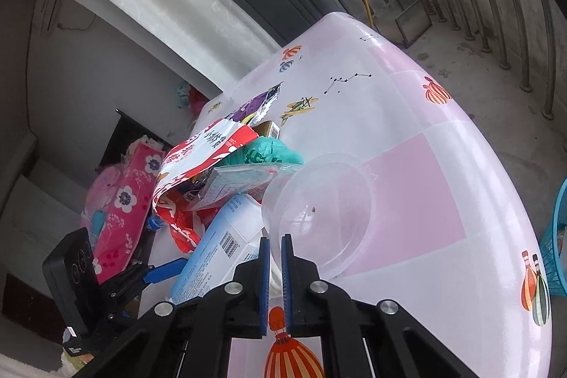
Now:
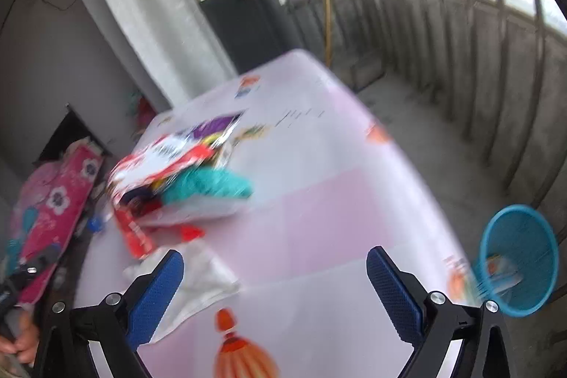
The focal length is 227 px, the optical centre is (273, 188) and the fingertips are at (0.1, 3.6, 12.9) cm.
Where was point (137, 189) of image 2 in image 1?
[187, 180]
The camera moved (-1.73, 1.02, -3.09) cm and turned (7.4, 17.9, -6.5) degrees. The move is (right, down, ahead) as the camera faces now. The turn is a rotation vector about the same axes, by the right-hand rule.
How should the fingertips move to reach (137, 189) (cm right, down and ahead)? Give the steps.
In image 1: (187, 180)
Lens distortion: too large to triangulate
Depth ≈ 25.5 cm
Right of the camera ≈ -17.4 cm
Down from the camera ≈ 0.1 cm
Offset = (right, down, depth) - fingertips = (-17.4, 0.1, 25.5) - (0.1, 3.6, 12.9) = (-17.5, -3.5, 12.6) cm
Between the fingers? no
